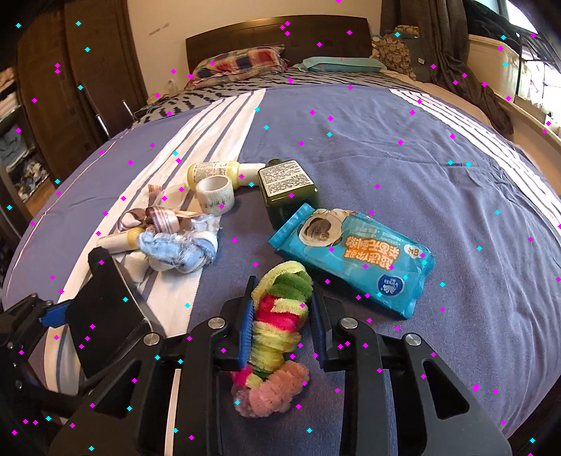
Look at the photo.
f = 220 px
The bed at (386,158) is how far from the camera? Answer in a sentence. Relative to the camera, the bed at (386,158) sits at a depth of 228 millimeters.
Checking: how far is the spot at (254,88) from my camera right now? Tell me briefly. The spot at (254,88) is at a depth of 783 millimeters.
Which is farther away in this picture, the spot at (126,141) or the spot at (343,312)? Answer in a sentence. Given the spot at (126,141) and the spot at (343,312), the farther one from the lens is the spot at (126,141).
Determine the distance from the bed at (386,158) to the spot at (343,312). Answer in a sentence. The spot at (343,312) lies at a distance from the bed at (386,158) of about 210 millimeters.
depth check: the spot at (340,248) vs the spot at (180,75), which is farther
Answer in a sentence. Ranking the spot at (340,248) and the spot at (180,75) by depth, the farther comes out as the spot at (180,75).
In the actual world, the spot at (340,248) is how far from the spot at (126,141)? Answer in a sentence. Taking depth into account, the spot at (340,248) and the spot at (126,141) are 783 millimeters apart.
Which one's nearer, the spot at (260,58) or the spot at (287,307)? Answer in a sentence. Between the spot at (260,58) and the spot at (287,307), the one more in the foreground is the spot at (287,307).
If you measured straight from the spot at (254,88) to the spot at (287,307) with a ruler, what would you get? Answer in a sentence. distance from the spot at (254,88) to the spot at (287,307) is roughly 955 millimeters
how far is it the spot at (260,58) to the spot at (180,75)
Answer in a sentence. The distance separating the spot at (260,58) and the spot at (180,75) is roughly 880 millimeters.
